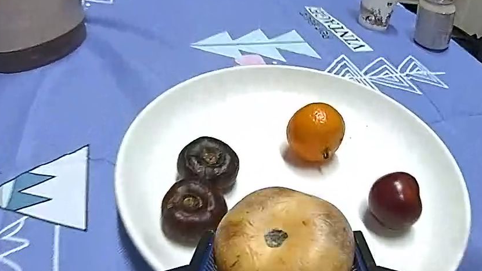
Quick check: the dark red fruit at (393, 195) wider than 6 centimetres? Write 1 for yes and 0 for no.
0
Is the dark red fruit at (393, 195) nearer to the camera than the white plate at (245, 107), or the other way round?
dark red fruit
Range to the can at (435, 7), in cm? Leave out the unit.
50.5
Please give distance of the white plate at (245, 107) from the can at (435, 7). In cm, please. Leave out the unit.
38.1
